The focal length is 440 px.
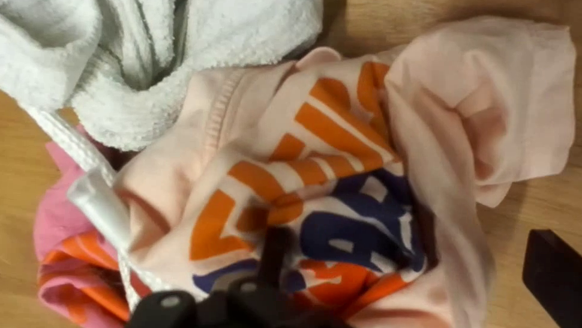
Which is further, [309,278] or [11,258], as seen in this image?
[11,258]

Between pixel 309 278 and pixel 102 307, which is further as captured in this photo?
pixel 102 307

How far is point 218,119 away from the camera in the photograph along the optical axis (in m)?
0.17

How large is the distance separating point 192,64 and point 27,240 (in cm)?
29.2

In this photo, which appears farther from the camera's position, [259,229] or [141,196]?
[141,196]

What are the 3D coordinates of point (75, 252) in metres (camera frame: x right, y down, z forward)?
(-0.136, 0.056, 0.289)

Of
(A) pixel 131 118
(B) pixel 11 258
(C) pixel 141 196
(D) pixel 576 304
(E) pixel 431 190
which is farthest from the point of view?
(B) pixel 11 258

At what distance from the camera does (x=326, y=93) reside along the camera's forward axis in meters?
0.15

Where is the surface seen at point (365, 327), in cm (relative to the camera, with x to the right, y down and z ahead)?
(2.5, 5.6, 14.6)

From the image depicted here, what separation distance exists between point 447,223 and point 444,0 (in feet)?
0.33

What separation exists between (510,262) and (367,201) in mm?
123

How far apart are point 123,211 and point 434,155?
0.379 ft

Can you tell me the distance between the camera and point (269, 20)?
18.0 centimetres

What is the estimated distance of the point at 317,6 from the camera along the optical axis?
0.18 metres

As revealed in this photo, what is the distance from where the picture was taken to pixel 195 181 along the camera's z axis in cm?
17.0

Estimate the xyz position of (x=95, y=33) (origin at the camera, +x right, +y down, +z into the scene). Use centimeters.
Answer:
(-8.7, -5.8, 20.7)

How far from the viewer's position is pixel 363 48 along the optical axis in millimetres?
211

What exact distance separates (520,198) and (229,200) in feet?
0.48

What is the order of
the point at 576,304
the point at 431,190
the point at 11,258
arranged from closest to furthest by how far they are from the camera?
the point at 576,304 < the point at 431,190 < the point at 11,258

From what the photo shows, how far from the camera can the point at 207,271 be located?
0.14 m

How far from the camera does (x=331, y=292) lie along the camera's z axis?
147 mm

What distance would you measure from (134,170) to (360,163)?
0.290ft

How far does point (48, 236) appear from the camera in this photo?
1.010ft
